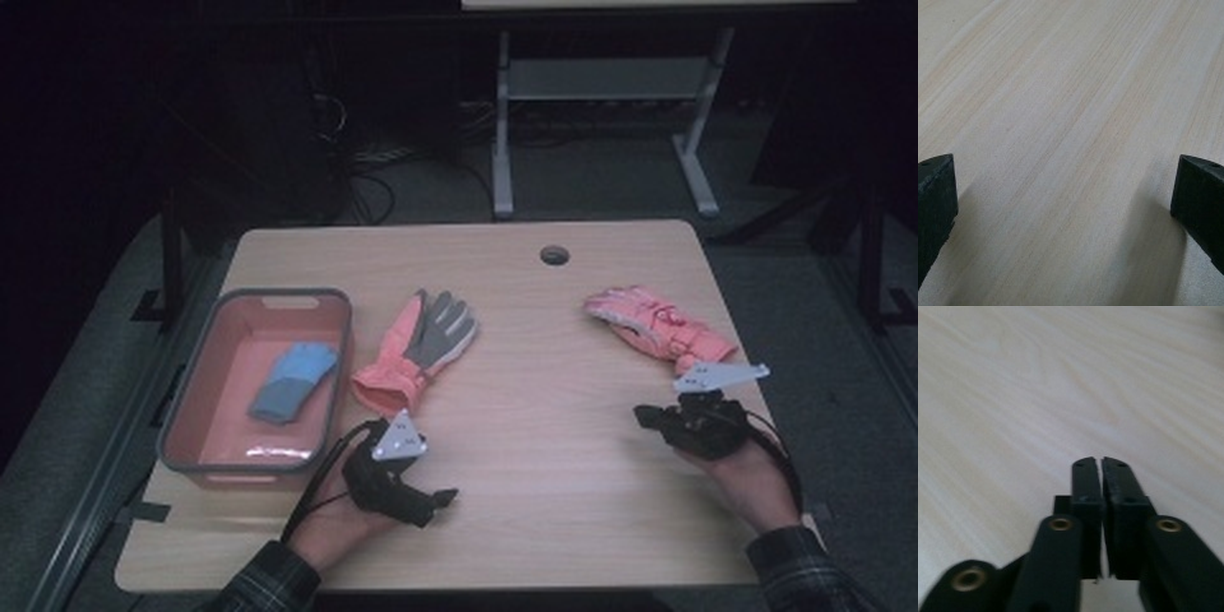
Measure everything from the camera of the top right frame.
Depth to the spot at pixel [944, 142], please. Give it in metres. Just the number.
0.11
How far away from the viewer does the spot at pixel [984, 194] sit in metres? Just the number.
0.10
Could you check if the spot at pixel [1097, 84] is closer to the camera than 0.3 meters?
Yes
Say which is nearer to the lens: the spot at pixel [986, 56] or the spot at pixel [970, 177].
spot at pixel [970, 177]
Range to the spot at pixel [981, 23] in metres? Just the number.
0.15
Give an estimate of the distance between the spot at pixel [1215, 191] and the spot at pixel [984, 194]. Give it in metres. Just the number.
0.08
Checking: how far is the spot at pixel [1215, 191] from my camera right now in metres? Just the number.
0.08
